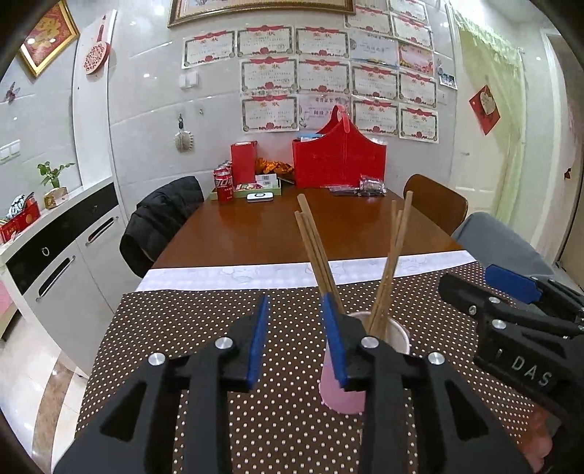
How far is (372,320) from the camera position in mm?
208

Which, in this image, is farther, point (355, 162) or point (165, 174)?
point (165, 174)

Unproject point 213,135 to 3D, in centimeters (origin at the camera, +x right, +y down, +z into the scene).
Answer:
(-39.5, -53.7, 96.9)

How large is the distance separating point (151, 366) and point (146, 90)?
4.372 ft

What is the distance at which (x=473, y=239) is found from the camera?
0.551 m

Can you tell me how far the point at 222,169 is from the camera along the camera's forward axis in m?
0.826

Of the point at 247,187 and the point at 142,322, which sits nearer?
the point at 142,322

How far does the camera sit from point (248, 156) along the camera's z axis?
0.913 metres

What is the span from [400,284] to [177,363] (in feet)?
1.363

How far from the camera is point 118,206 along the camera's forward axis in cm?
104.3

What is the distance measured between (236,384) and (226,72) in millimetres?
1184

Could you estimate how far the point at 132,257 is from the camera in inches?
21.85

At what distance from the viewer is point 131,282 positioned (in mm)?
1169

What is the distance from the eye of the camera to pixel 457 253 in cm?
47.4

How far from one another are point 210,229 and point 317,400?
536 mm

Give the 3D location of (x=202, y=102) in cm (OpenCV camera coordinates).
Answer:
(-44.5, -69.3, 87.6)

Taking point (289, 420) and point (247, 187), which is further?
point (247, 187)
